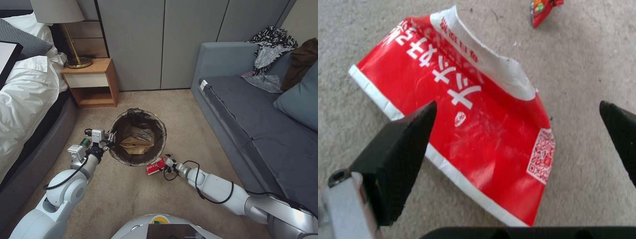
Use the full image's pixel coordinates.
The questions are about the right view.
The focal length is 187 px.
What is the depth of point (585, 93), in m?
0.228
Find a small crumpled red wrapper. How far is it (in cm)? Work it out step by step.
Location: (543, 2)
Opposite edges: (531, 4), (563, 3)
Span in the image = √((563 − 531)² + (4 − 3)²) = 32 px
Actual span ≈ 4.4 cm
Distance from the camera = focal length × actual span ÷ span in the image = 187 × 4.4 ÷ 32 = 25.7 cm
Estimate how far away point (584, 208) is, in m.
0.173
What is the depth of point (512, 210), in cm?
13.2
